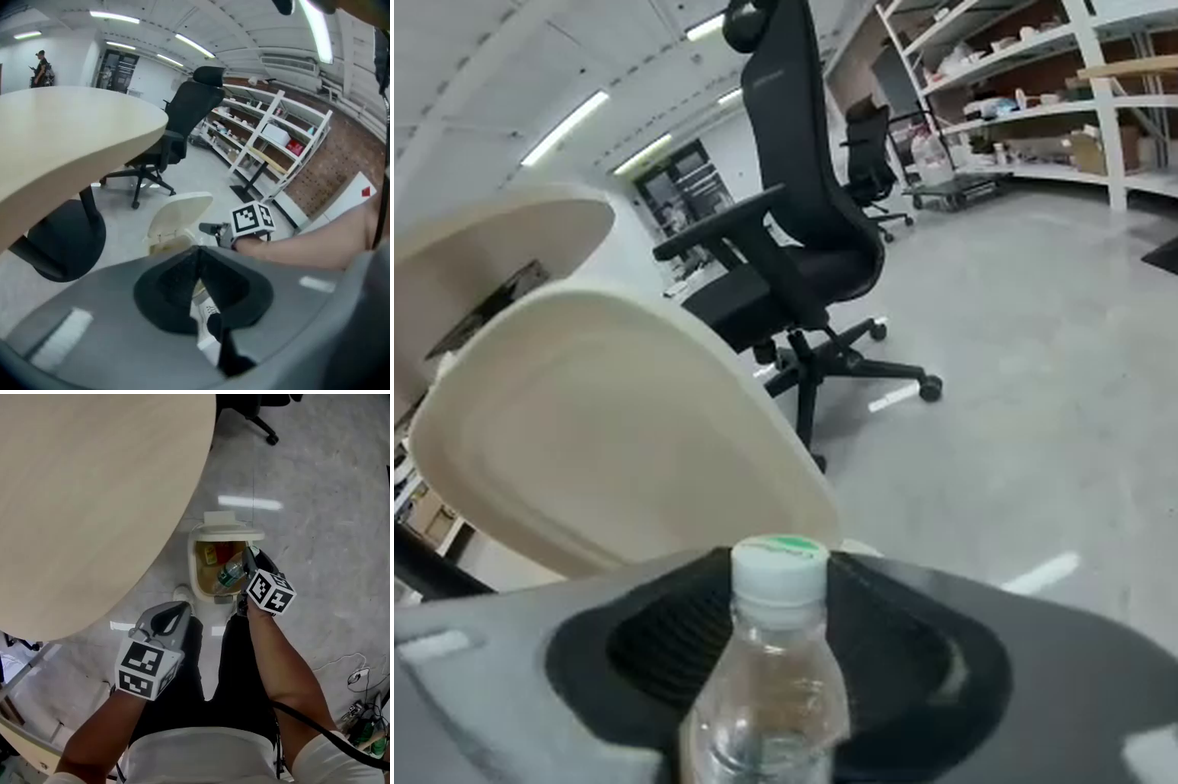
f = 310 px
I'd like to know the distance between pixel x=768, y=310 and pixel x=1053, y=394. Measure in cm.
=> It's about 64.2 centimetres.
I'd like to know the distance between pixel x=999, y=169 and pixel x=980, y=454. Measure in cm.
=> It's about 247.4 centimetres.
I'd like to know the distance between pixel x=941, y=288 and pixel x=1008, y=577. Measure in cm.
=> It's about 107.8 centimetres.
Tell me how far into the scene pixel x=941, y=288 sits, measured from the camera. Measure in cm.
=> Pixel x=941, y=288 sits about 114.5 centimetres away.
camera to pixel x=980, y=454 longer than camera to pixel x=1008, y=577? Write 1 for yes and 0 for no.
=> 1
What distance is pixel x=1053, y=394 from the camera at? Measure in cm.
=> 56.5 centimetres from the camera.
